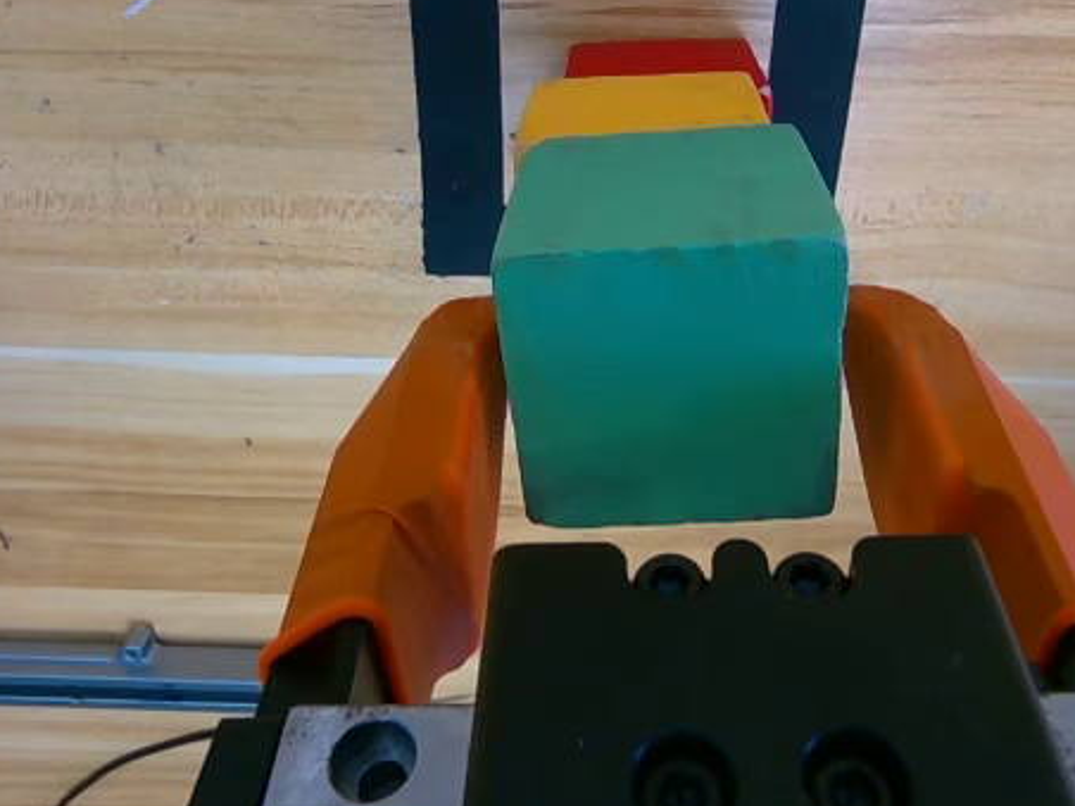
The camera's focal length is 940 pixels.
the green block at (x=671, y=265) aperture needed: 4 cm
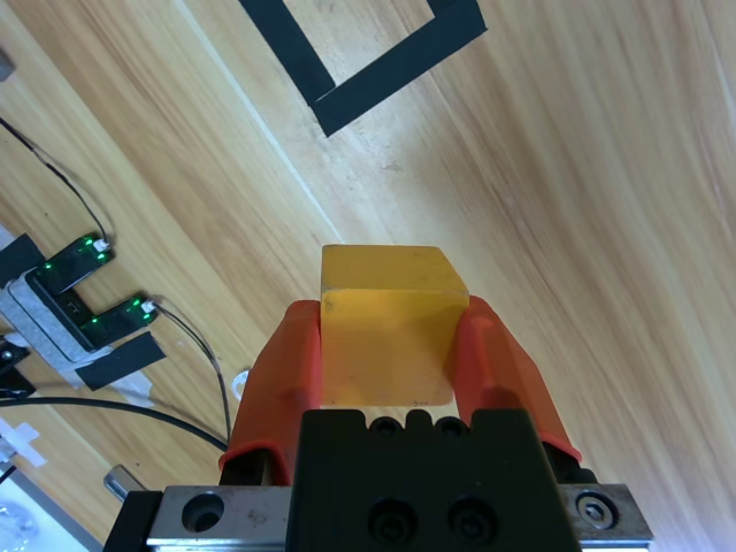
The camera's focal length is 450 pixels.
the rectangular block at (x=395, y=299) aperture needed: 4 cm
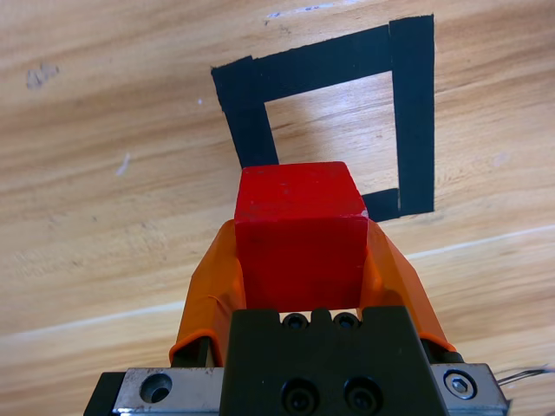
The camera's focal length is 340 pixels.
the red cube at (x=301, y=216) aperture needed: 4 cm
